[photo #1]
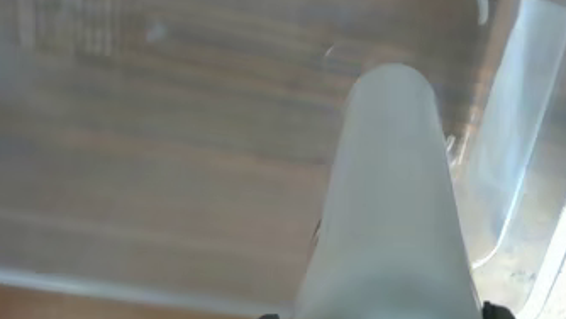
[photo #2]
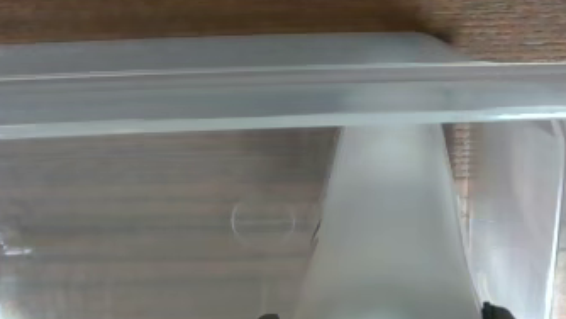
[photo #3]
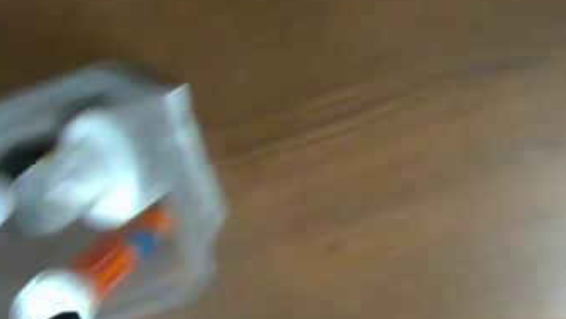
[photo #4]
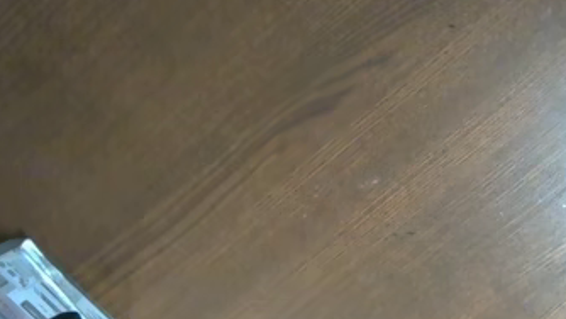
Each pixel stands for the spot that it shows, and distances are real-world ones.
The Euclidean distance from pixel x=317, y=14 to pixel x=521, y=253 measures 22.1 centimeters.
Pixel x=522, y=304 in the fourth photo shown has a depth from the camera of 38.4 centimeters.
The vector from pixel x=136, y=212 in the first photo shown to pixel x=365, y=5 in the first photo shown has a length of 15.6 centimeters.
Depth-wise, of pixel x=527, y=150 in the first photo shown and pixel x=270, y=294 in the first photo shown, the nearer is pixel x=527, y=150 in the first photo shown.
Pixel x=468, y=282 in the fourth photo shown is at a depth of 38.7 centimeters.
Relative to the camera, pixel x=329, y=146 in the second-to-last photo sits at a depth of 38.3 centimeters.
